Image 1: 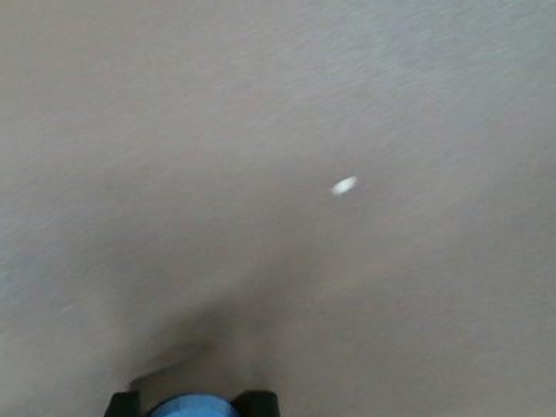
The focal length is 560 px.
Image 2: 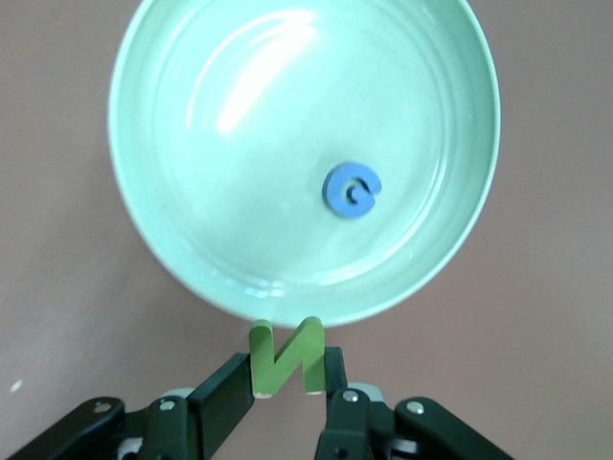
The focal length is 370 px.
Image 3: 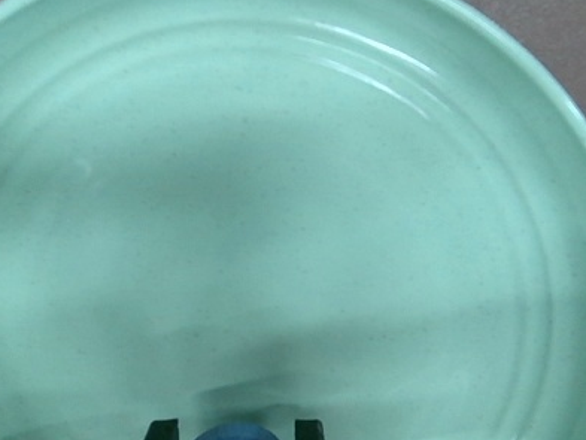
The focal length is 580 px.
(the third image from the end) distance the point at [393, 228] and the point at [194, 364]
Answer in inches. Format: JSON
{"answer_in": 2.6}
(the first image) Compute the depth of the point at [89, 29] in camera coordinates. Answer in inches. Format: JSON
{"answer_in": 5.7}
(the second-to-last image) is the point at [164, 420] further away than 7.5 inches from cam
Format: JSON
{"answer": false}
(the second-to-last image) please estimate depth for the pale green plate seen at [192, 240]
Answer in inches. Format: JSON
{"answer_in": 7.9}
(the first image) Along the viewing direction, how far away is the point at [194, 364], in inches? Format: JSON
{"answer_in": 6.2}
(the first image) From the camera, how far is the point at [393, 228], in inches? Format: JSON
{"answer_in": 6.1}
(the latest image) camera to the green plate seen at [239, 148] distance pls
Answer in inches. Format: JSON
{"answer_in": 5.9}
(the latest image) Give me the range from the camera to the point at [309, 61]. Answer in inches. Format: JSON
{"answer_in": 5.7}
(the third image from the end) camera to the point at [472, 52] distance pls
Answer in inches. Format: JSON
{"answer_in": 5.9}
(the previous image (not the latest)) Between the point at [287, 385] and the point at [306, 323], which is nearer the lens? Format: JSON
{"answer": "point at [306, 323]"}
